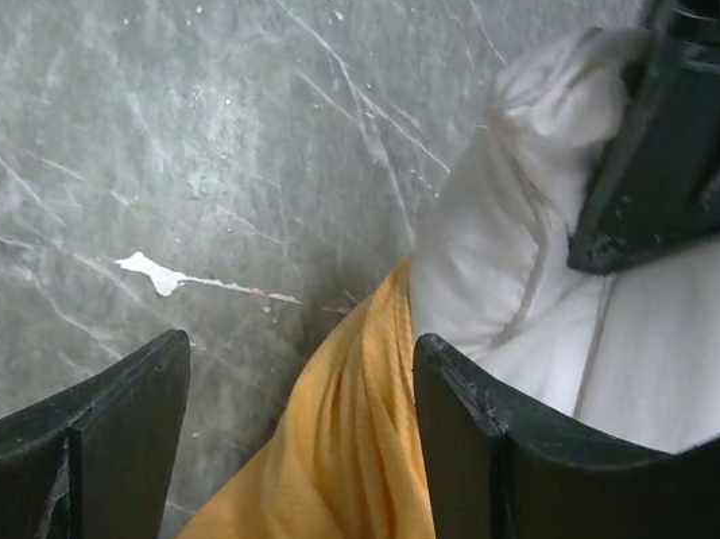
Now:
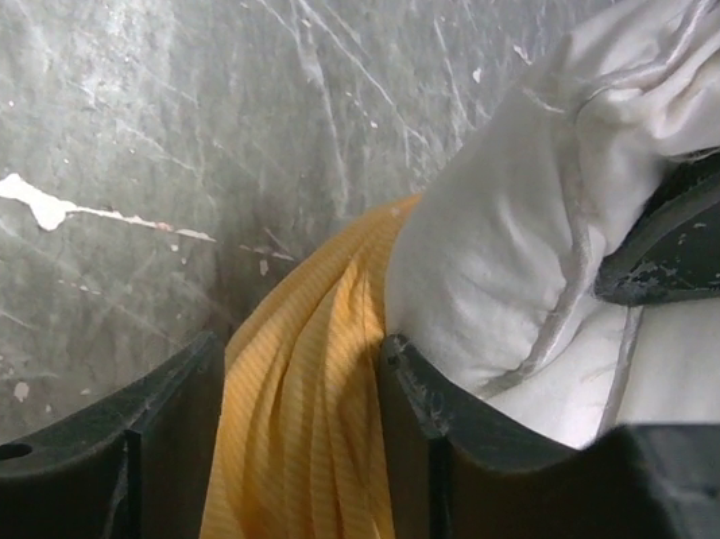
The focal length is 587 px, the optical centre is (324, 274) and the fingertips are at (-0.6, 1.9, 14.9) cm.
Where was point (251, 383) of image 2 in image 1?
[314, 396]
